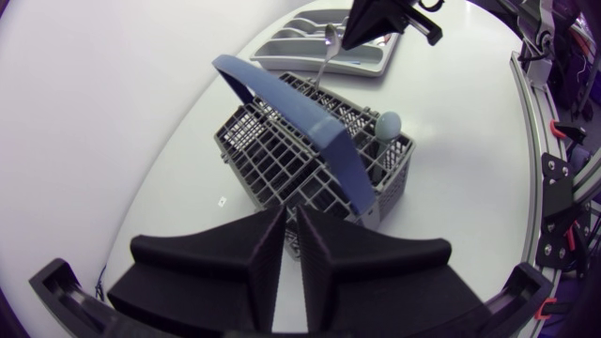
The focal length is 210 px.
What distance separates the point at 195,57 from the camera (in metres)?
0.62

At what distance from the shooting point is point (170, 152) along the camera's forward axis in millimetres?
560

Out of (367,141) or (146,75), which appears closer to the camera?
(367,141)

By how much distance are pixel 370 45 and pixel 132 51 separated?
63.5 centimetres

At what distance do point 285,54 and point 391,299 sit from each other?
61.8 cm

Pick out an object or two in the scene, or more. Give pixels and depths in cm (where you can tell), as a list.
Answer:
- spoon (329,38)
- organizer (283,51): 55.8 cm
- basket (394,183)

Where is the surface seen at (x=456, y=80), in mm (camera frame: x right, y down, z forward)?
(321, -142, 304)

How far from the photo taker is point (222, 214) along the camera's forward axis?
36.6 centimetres

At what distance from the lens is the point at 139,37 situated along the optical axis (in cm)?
43.7

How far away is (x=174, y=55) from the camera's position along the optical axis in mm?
554

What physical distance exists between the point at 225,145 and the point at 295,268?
19.1 centimetres

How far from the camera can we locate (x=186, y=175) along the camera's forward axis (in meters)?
0.47

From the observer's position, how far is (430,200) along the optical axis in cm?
23.6

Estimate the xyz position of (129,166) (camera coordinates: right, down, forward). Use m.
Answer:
(-0.500, 0.041, 0.516)

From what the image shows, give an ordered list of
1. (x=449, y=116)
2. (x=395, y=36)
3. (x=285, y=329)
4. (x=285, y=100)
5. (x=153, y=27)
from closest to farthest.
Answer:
1. (x=285, y=100)
2. (x=285, y=329)
3. (x=449, y=116)
4. (x=395, y=36)
5. (x=153, y=27)

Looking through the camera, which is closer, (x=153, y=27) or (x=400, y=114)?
(x=400, y=114)

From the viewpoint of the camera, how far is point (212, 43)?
0.65 metres

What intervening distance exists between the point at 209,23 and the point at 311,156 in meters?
0.69
